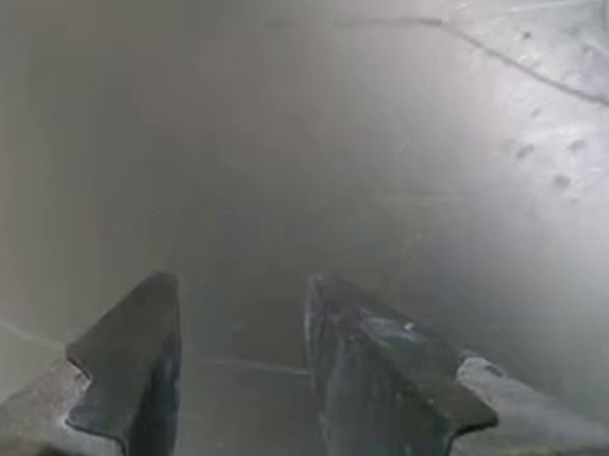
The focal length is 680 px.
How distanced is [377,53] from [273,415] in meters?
0.088

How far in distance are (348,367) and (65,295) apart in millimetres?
109

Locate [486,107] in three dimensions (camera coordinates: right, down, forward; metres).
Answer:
(0.039, -0.027, 0.159)

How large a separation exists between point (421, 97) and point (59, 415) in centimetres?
12.3

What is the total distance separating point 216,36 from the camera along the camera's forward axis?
17.3 centimetres

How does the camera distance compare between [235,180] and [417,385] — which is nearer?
[417,385]

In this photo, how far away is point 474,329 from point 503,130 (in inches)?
1.71

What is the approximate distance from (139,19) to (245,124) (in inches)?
1.75

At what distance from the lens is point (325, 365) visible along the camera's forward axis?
95 millimetres

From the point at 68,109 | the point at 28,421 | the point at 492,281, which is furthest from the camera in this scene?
the point at 68,109

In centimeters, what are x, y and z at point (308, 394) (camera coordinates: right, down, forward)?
(0.0, 3.7, 15.8)

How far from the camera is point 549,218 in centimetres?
15.4

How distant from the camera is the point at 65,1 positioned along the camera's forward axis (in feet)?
0.603

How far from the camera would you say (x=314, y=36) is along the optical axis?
0.168m

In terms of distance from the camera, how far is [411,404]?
0.233 feet

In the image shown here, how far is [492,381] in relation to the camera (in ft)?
0.246

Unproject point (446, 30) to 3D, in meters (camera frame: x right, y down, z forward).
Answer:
(0.032, -0.046, 0.162)

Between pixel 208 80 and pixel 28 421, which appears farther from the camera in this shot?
pixel 208 80

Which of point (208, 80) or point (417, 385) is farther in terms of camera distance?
point (208, 80)

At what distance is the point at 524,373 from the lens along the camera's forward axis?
151 millimetres

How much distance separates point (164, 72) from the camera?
175 mm

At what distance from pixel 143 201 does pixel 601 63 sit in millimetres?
108

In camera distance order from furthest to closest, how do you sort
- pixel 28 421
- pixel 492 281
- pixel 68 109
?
pixel 68 109
pixel 492 281
pixel 28 421
